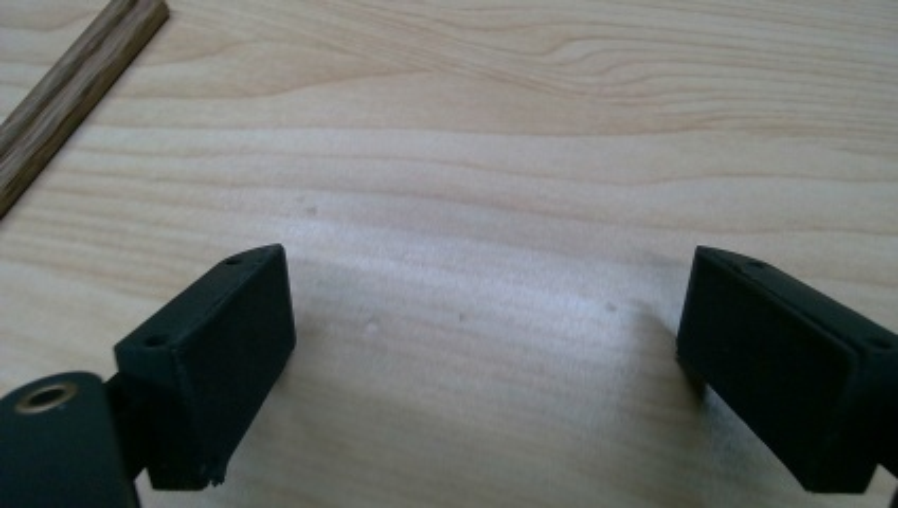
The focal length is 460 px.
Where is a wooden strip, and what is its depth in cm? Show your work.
Location: (75, 100)
Edge pixels: (42, 76), (88, 113)
Apparent size = sqrt((88 - 42)^2 + (113 - 76)^2) = 59 px
Real size: about 1.6 cm
Distance = focal length * real size / apparent size = 460 * 1.6 / 59 = 12.5 cm
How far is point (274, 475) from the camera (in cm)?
8.8
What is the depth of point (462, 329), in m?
0.10
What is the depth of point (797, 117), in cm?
13.0
